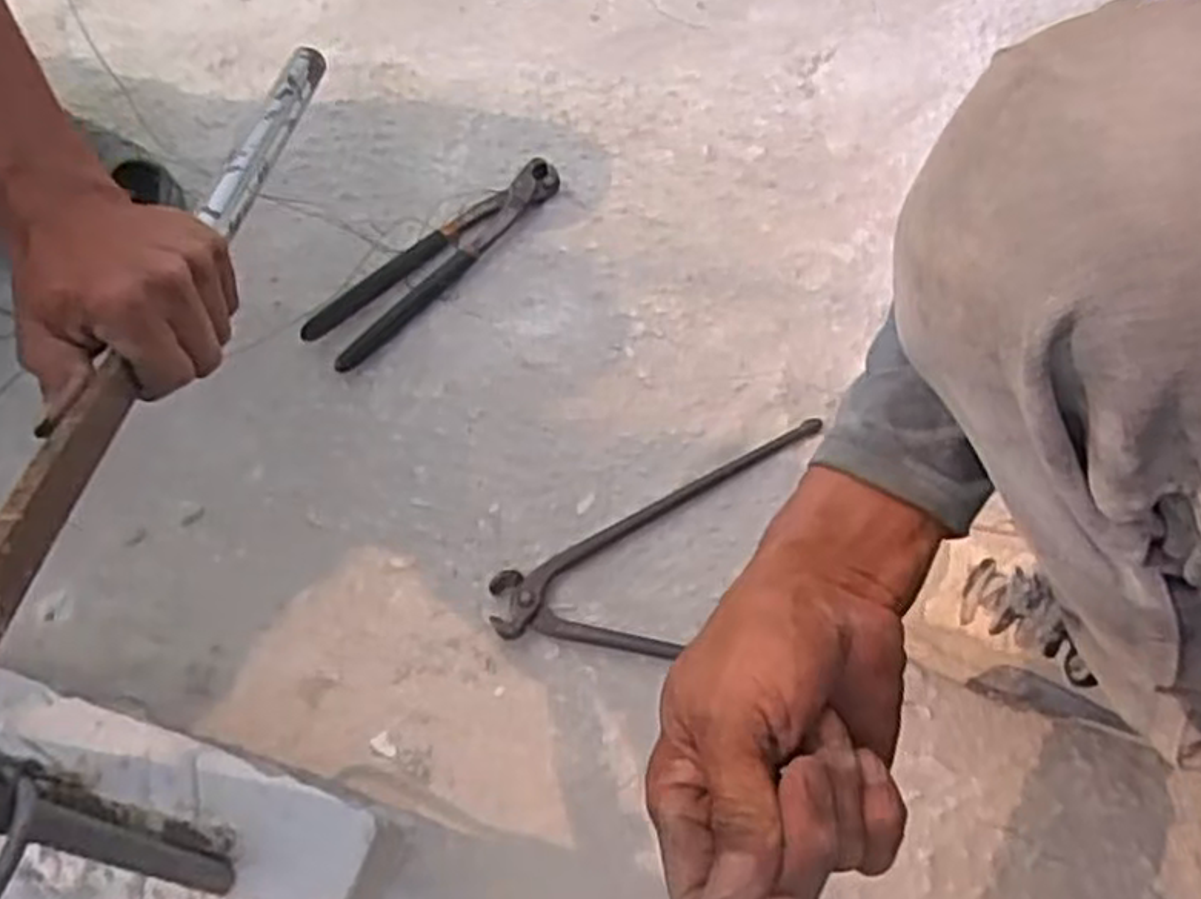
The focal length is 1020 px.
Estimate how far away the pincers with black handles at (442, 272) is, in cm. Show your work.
Edges: (305, 343), (548, 161)
Real span ≈ 22.6 cm
Span in the image = √((548 − 305)² + (343 − 161)²) = 304 px
Depth = focal length × real span / span in the image = 1020 × 22.6 / 304 = 75.8 cm
